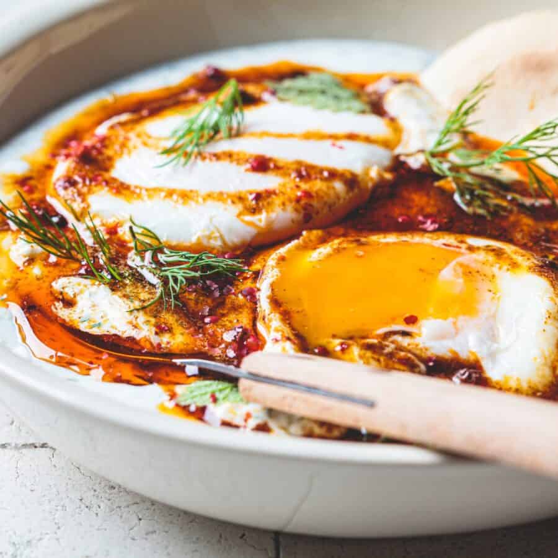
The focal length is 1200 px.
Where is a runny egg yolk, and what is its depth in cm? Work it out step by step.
Position in the image: (376, 287)
Edge pixels: (275, 297), (493, 278)
Size in the image = √((493 − 275)² + (297 − 278)²) = 219 px
True size ≈ 4.4 cm
Distance = focal length × true size ÷ size in the image = 1200 × 4.4 ÷ 219 = 24.1 cm
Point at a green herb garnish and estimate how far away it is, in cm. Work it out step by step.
Position in the image: (178, 265)
Edge pixels: (136, 252), (248, 271)
Size in the image = √((248 − 136)² + (271 − 252)²) = 114 px
True size ≈ 2.4 cm
Distance = focal length × true size ÷ size in the image = 1200 × 2.4 ÷ 114 = 25.3 cm
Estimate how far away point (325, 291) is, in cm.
24.2
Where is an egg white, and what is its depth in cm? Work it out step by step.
Position in the image: (229, 181)
Edge pixels: (53, 200), (437, 126)
Size in the image = √((437 − 53)² + (200 − 126)²) = 391 px
True size ≈ 9.0 cm
Distance = focal length × true size ÷ size in the image = 1200 × 9.0 ÷ 391 = 27.6 cm
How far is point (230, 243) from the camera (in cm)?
26.5
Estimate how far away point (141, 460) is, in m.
0.21
